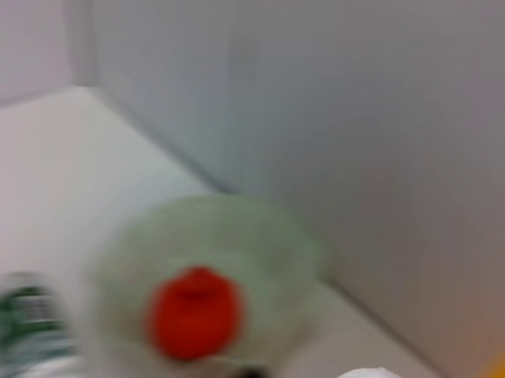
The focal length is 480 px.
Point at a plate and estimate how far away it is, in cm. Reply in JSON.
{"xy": [260, 237], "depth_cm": 49.3}
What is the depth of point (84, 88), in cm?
73.8
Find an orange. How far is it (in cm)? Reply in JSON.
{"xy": [195, 311], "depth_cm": 41.5}
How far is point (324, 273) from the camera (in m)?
0.491
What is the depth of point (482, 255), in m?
0.351
